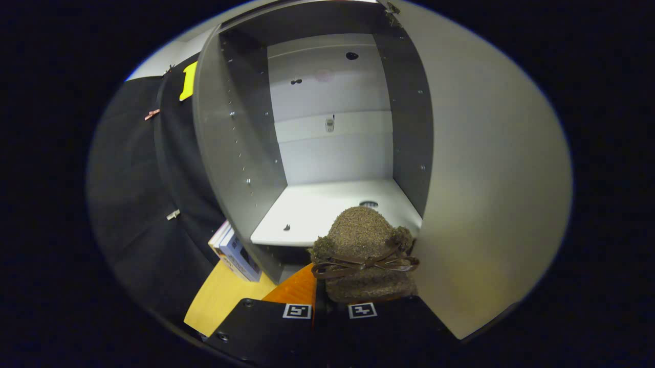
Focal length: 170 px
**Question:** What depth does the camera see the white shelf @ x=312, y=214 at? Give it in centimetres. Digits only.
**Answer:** 36.8

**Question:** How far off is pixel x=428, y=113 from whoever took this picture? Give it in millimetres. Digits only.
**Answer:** 214

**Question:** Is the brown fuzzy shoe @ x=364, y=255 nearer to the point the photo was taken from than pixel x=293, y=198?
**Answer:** yes

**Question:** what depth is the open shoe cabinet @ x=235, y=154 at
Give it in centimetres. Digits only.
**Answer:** 27.4

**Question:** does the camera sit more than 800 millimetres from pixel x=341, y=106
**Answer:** no

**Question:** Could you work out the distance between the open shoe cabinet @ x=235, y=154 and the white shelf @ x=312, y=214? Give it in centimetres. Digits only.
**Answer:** 22.0

